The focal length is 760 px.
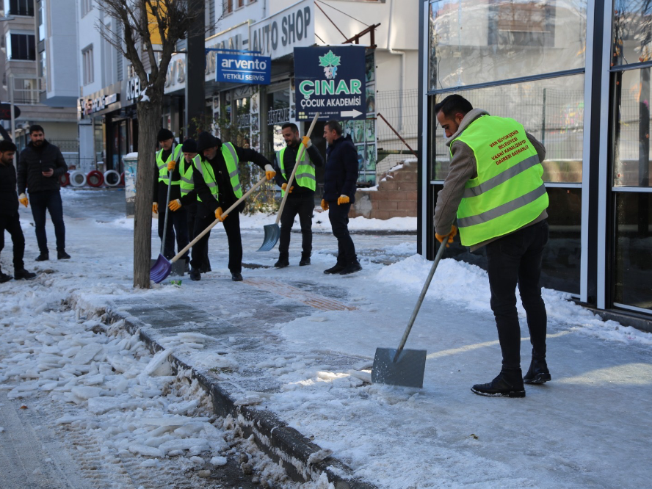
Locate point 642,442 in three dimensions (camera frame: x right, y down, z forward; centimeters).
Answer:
(157, 98, 379)

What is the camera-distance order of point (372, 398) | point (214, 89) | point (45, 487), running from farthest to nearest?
point (214, 89) > point (372, 398) > point (45, 487)

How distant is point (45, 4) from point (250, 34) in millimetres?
35012

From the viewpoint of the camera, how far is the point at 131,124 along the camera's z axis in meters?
40.1

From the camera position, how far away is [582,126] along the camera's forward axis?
7304 millimetres

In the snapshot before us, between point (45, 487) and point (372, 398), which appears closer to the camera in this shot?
point (45, 487)

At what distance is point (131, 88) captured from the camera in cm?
2746

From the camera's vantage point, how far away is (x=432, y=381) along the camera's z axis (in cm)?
488

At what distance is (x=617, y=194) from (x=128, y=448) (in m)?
4.69

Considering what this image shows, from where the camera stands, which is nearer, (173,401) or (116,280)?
(173,401)

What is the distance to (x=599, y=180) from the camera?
22.0ft

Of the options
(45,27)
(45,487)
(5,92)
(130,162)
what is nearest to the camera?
(45,487)

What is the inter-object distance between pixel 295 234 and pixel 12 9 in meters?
56.4

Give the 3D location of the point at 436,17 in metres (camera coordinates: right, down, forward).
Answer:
(1.32, -2.71, 9.12)

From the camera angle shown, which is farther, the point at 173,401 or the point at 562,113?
the point at 562,113

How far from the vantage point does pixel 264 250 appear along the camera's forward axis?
34.3 ft

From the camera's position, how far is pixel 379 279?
8.96 metres

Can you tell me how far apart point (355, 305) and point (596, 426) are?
3733 millimetres

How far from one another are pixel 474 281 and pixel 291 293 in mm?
1943

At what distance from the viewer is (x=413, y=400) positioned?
14.4 feet

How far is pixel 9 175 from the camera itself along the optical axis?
9.58 m

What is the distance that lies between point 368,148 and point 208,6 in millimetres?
9793

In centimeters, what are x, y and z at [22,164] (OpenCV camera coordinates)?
(-450, -119, 1123)
